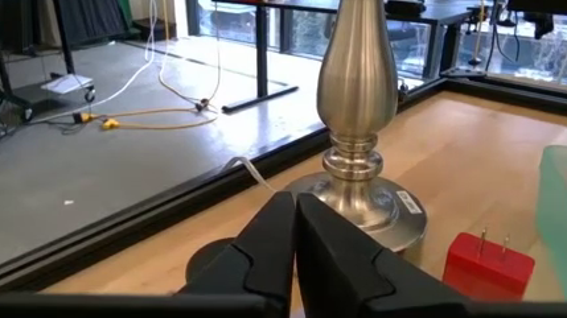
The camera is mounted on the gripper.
<question>Give me the depth of point <136, 275>. Answer in m.</question>
<answer>About 0.34 m.</answer>
<question>Is point <208, 100> or is the small red block at <491, 264> the farther one from the camera?</question>
<answer>Point <208, 100>.</answer>
<question>how far away is point <546, 159> from the camera in this shot
Answer in m.</question>
<answer>About 0.39 m.</answer>
<question>Point <144, 120> is further than point <459, 152> by how much in m?</question>
<answer>About 2.33 m.</answer>
